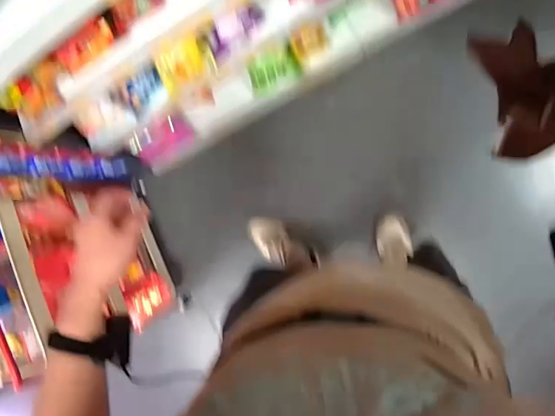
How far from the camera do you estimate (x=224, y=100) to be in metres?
1.36

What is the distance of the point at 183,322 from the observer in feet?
5.14

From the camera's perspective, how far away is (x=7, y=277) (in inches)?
32.70

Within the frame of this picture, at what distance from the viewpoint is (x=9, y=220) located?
0.84 meters

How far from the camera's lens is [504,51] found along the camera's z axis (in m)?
0.60

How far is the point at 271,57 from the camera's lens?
4.004 ft

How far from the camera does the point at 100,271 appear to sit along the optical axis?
46.7 centimetres
